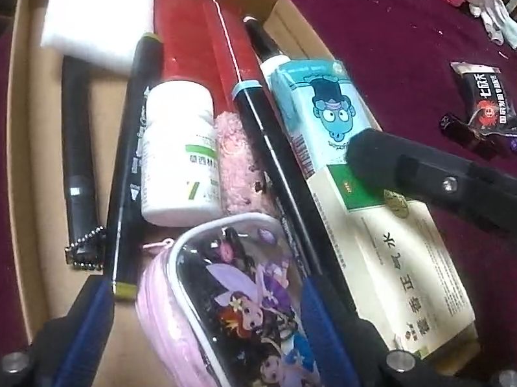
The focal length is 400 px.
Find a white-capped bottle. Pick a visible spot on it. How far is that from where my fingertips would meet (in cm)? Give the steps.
Where the fingertips would meet: pixel (207, 281), depth ≈ 13.1 cm
White-capped bottle: pixel (178, 143), depth ≈ 15.8 cm
Ahead = object depth − fingertip depth = 15.8 − 13.1 = 2.7 cm
Right of the fingertips ≈ -1.2 cm
Down from the fingertips ≈ -4.8 cm
Total distance = √(ahead² + right² + down²) = √(2.7² + (-1.2)² + (-4.8)²) = 5.6 cm
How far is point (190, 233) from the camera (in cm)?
14.3
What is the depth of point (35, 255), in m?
0.149
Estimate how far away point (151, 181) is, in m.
0.155
